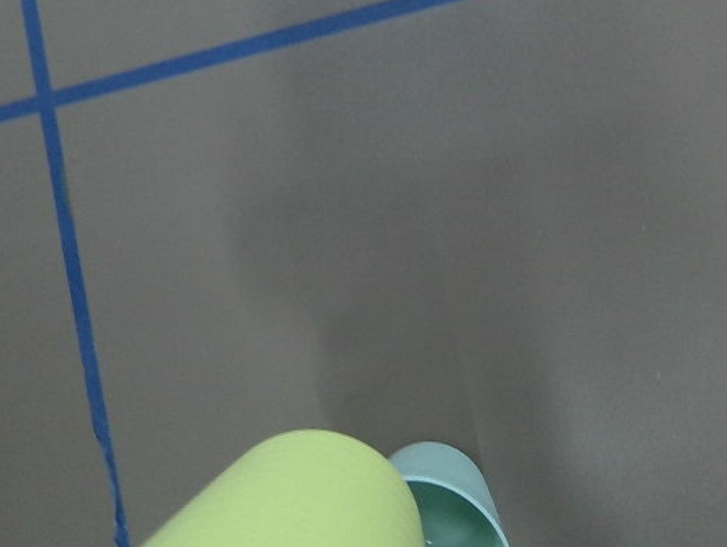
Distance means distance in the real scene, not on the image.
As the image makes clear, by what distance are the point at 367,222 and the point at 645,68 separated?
0.516ft

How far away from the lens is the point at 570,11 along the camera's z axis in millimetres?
317

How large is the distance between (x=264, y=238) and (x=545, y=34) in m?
0.179

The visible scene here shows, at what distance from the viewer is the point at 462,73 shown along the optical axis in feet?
1.072

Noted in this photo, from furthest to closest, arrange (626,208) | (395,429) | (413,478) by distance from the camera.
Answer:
(395,429), (626,208), (413,478)

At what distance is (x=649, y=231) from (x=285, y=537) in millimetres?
272

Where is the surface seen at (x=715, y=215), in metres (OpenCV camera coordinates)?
(0.171, -0.028, 0.309)

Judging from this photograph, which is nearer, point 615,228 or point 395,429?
point 615,228

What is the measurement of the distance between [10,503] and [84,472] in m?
0.052

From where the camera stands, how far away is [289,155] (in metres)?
0.344

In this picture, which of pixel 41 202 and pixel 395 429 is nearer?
pixel 395 429

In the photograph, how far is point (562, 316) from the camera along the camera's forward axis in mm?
323

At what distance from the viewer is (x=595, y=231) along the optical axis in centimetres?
31.9

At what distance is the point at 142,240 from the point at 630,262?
260mm

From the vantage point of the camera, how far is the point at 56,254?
0.370 m

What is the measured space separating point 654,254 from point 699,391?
0.071 meters

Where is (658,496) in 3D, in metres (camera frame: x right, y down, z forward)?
(0.146, 0.110, 0.319)

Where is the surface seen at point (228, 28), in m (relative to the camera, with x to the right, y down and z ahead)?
(-0.073, -0.133, 0.347)

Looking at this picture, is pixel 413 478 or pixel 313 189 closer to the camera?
pixel 413 478

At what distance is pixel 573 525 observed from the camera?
1.070 feet

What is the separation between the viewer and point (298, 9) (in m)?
0.340

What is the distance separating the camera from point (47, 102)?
1.205 feet

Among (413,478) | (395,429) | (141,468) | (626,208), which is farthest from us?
(141,468)
